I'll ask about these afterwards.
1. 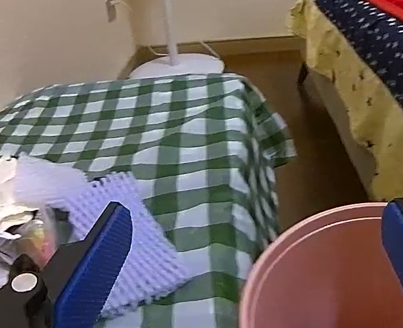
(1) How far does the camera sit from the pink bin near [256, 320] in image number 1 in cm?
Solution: Around 29.6 centimetres.
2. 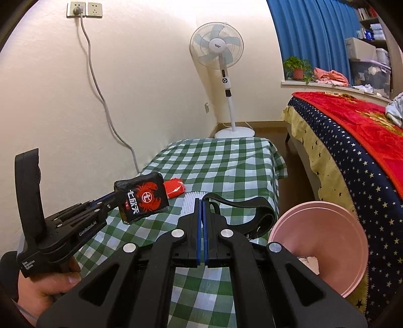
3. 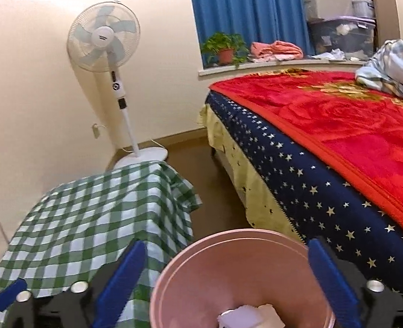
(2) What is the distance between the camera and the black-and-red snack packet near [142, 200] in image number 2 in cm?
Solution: Somewhere near 22.2 centimetres.
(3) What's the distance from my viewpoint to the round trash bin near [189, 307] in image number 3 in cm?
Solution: That's 32.8 centimetres.
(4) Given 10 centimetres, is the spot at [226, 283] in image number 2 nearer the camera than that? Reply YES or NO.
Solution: NO
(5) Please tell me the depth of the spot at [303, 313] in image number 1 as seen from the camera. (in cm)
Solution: Maybe 39.8 centimetres.
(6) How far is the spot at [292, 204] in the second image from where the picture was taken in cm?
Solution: Approximately 70.5 centimetres.
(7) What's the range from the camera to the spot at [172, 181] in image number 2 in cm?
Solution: The camera is 44.3 centimetres from the spot at [172, 181] in image number 2.
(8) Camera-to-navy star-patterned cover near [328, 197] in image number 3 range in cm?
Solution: Somewhere near 22.6 centimetres.
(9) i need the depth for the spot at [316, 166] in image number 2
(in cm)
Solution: Close to 49.2 centimetres.
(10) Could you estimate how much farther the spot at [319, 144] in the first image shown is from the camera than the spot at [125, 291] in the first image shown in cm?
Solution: Something like 76.1 centimetres.
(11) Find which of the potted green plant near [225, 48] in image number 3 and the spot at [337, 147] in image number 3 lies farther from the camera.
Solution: Probably the potted green plant near [225, 48] in image number 3.
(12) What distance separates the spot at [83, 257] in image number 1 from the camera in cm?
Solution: Close to 9.5 centimetres.
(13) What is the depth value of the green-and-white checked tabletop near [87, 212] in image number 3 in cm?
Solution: Roughly 49.7 centimetres from the viewpoint.
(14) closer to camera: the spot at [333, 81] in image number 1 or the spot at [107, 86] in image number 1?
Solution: Looks like the spot at [107, 86] in image number 1.
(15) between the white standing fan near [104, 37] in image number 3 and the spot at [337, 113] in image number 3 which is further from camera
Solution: The white standing fan near [104, 37] in image number 3 is further away.
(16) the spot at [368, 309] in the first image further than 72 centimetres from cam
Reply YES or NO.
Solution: NO
